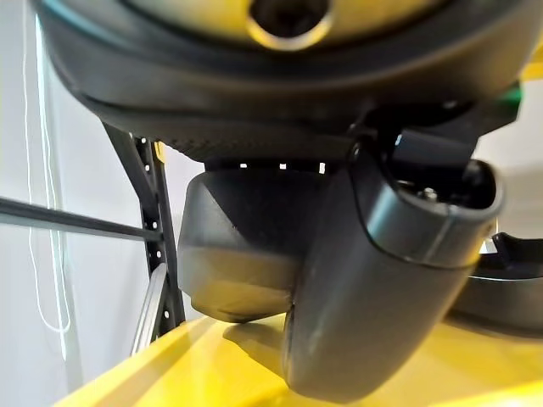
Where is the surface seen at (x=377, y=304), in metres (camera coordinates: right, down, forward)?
(0.023, 0.022, 0.063)

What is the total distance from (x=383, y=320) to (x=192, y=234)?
0.194 ft

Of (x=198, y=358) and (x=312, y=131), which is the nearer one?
(x=312, y=131)

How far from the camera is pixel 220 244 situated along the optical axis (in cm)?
7.7

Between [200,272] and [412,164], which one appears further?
[200,272]

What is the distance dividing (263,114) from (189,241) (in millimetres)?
46

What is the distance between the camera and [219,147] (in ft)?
0.23

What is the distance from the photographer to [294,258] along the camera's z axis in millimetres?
76

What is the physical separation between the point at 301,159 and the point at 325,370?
6.5 centimetres

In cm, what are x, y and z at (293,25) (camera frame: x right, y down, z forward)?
(0.2, -3.2, 4.4)

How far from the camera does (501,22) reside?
0.139 feet

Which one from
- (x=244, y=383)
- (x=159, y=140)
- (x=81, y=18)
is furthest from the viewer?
(x=244, y=383)

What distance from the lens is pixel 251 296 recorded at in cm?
9.0

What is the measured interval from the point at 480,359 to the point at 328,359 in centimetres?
10.2

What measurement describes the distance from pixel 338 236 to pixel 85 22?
63 mm

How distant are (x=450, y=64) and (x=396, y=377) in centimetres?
12.0

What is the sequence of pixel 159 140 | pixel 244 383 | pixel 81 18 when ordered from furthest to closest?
pixel 244 383 → pixel 159 140 → pixel 81 18

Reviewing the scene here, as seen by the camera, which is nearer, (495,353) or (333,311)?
(333,311)

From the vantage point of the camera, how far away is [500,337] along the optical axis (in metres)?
0.15

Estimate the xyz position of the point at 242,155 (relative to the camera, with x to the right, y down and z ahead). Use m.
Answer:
(-0.012, -0.017, 0.074)

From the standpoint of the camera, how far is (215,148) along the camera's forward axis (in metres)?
0.07

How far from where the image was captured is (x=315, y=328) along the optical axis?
74 millimetres

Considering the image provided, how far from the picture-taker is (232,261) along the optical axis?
7.8 centimetres
